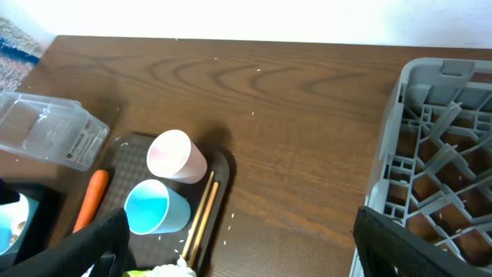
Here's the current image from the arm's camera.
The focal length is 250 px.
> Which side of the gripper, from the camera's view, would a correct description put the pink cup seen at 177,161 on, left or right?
left
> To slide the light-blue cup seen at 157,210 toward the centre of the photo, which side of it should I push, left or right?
left
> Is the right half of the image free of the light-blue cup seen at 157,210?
yes
